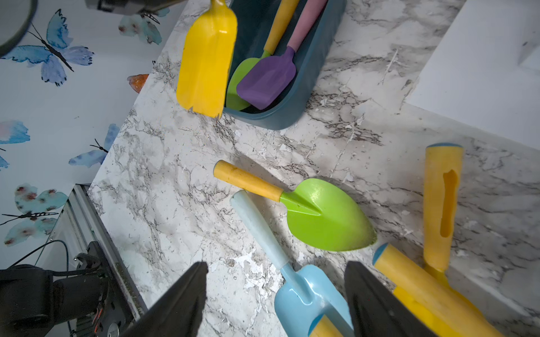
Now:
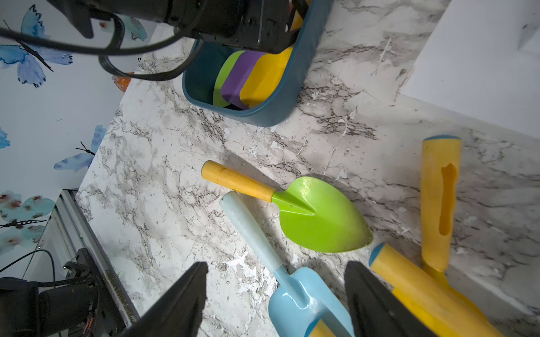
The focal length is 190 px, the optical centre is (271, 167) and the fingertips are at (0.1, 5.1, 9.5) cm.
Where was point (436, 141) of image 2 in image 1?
[439, 149]
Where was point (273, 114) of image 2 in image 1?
[283, 118]
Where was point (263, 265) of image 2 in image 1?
[269, 262]
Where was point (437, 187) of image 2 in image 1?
[439, 192]
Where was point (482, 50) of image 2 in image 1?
[484, 64]
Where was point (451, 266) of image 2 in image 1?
[451, 267]
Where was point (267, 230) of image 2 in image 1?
[275, 228]
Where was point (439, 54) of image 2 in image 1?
[444, 66]
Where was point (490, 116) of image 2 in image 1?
[491, 127]
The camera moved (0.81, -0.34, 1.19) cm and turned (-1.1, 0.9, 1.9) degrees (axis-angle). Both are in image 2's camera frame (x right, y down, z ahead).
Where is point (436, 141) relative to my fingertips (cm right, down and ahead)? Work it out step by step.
In image 1: (439, 149)
Lens distortion: small
Without the rotation = (439, 149) rotated by (1.1, -0.9, -1.9) degrees = (433, 140)
Disparity in x = 433 − 436 = -3 px, too small to triangulate
Estimated depth ≈ 15.5 cm
Right of the camera ≈ 13.5 cm
Down from the camera ≈ -1.9 cm
From the fingertips = (right, down, depth) − fingertips = (13.5, -1.9, 15.5) − (0.1, 5.1, 9.5) = (13.4, -7.0, 6.0) cm
Between the fingers? no
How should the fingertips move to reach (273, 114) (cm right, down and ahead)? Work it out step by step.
In image 1: (283, 118)
Lens distortion: small
Without the rotation = (283, 118) rotated by (1.1, -0.9, -1.9) degrees = (278, 114)
Disparity in x = 278 − 273 = 5 px, too small to triangulate
Estimated depth ≈ 22.0 cm
Right of the camera ≈ 0.3 cm
Down from the camera ≈ -5.8 cm
From the fingertips = (right, down, depth) − fingertips = (0.3, -5.8, 22.0) − (0.1, 5.1, 9.5) = (0.2, -10.9, 12.5) cm
Between the fingers? no
